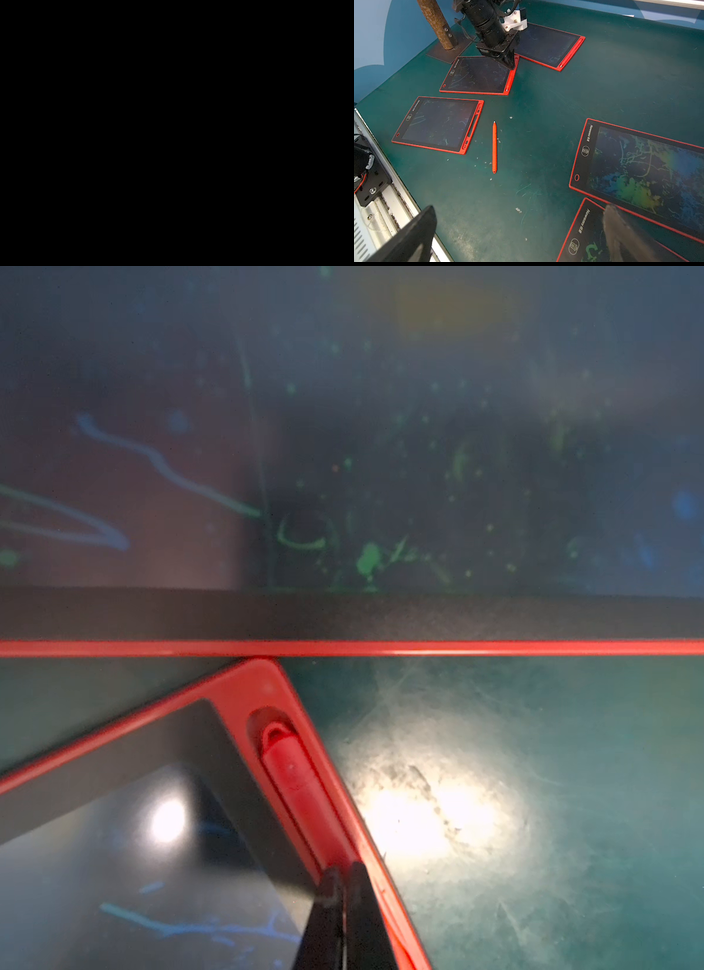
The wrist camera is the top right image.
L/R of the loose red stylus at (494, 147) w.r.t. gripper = left
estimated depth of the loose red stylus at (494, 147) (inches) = 15.2
